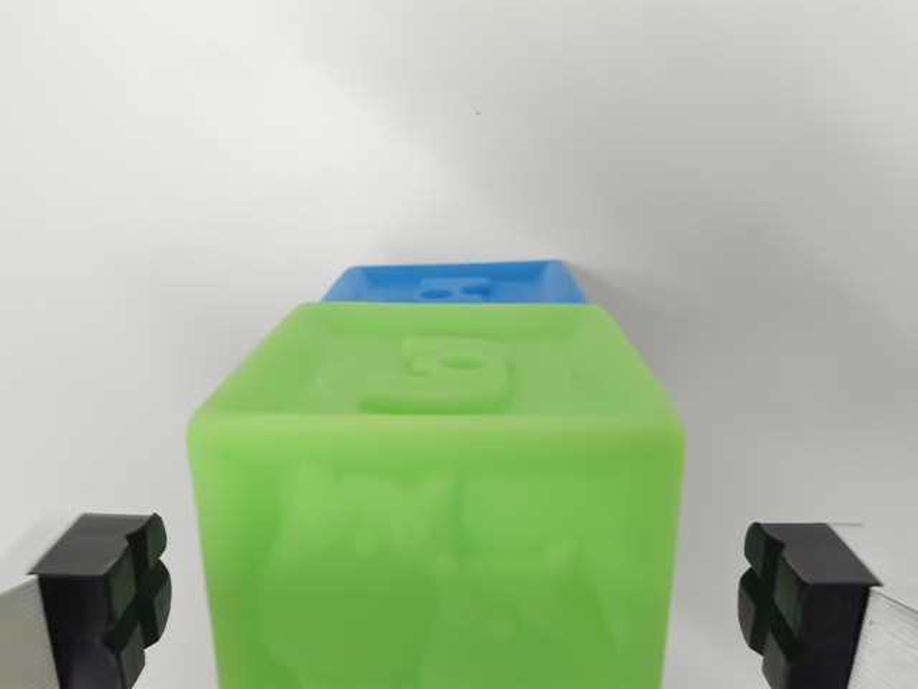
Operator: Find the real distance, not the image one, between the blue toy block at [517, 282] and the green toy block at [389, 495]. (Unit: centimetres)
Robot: ~9 cm
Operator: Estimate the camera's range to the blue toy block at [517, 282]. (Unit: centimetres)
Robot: ~16 cm
